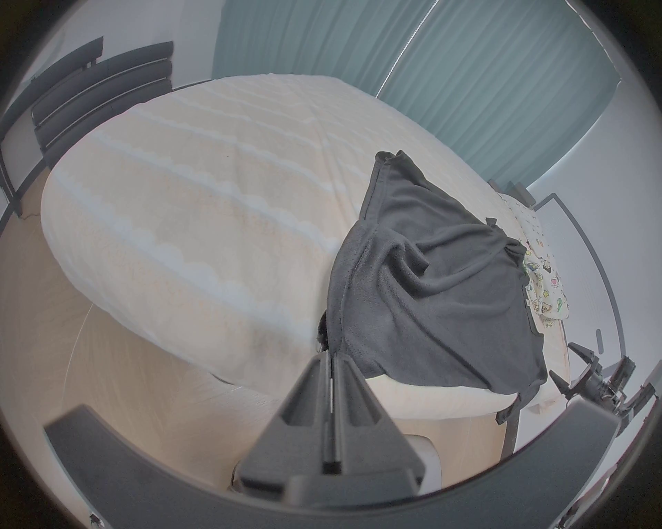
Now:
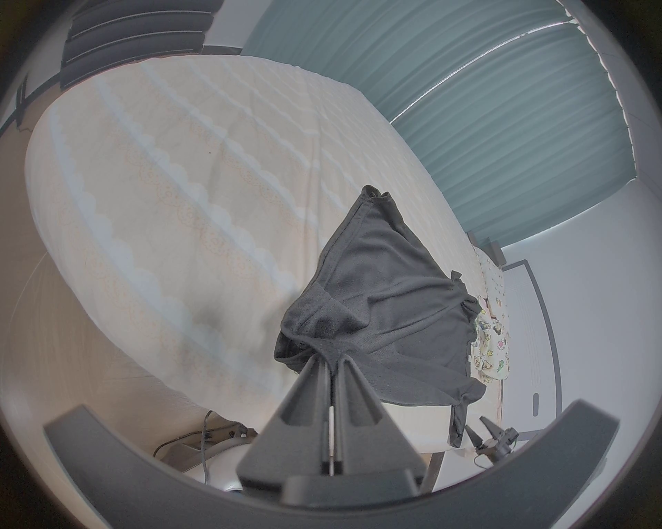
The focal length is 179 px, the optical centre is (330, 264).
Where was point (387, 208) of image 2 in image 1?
[405, 166]
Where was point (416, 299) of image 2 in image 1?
[461, 246]
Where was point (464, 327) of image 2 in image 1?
[515, 271]
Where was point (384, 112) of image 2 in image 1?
[366, 89]
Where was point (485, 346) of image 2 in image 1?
[539, 287]
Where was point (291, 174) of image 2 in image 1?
[306, 157]
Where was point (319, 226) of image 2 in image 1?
[348, 194]
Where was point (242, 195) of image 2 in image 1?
[270, 182]
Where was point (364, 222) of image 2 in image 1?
[389, 184]
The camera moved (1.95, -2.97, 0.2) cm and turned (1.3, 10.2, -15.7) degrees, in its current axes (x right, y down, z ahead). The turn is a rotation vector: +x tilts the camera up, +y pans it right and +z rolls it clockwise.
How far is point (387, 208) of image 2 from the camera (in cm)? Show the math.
Match in image 1: (405, 166)
Lens distortion: too large to triangulate
Depth by eye ≈ 28.1 cm
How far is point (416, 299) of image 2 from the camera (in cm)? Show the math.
Match in image 1: (461, 246)
Lens distortion: too large to triangulate
Depth by eye ≈ 28.2 cm
